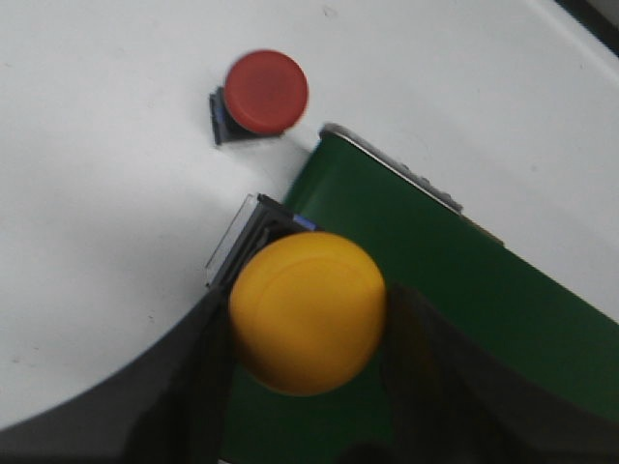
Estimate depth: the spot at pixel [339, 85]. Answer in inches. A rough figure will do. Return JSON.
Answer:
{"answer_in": 12}
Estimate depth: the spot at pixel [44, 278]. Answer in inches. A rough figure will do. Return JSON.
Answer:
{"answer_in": 10}
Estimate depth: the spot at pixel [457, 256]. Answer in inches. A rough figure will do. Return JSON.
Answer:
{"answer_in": 9}
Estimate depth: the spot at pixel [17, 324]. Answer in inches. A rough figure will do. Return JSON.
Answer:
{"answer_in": 10}
